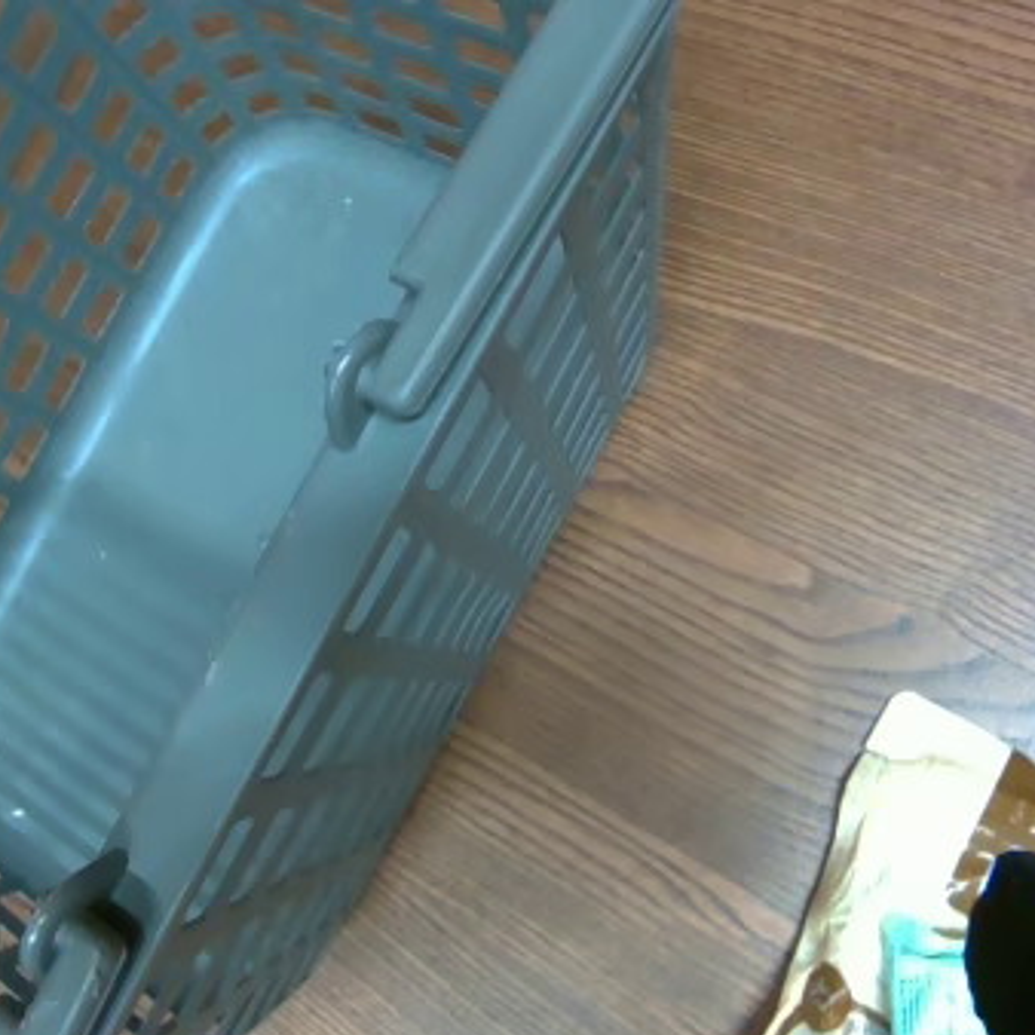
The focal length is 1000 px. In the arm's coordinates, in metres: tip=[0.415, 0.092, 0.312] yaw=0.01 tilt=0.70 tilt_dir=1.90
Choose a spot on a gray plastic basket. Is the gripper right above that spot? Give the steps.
Gray plastic basket: pixel (65, 332)
Spot straight below the gripper: (657, 794)
Gap right in the picture ≈ -0.245 m
Gap up in the picture ≈ 0.195 m
Picture right, in the arm's axes = (cos(yaw), sin(yaw)) = (cos(0.01), sin(0.01)) = (1.000, 0.010)
Picture up, in the arm's axes = (-sin(yaw), cos(yaw)) = (-0.010, 1.000)
Move = gap right × picture right + gap up × picture up = -0.245 × (1.000, 0.010) + 0.195 × (-0.010, 1.000) = (-0.247, 0.193) m
Target = tip + move = (0.415, 0.092) + (-0.247, 0.193) = (0.168, 0.285) m
Length of the move = √((-0.247)² + 0.193²) = 0.313 m
Lined up (within 0.02 m)? 0.313 ≥ 0.02, so no
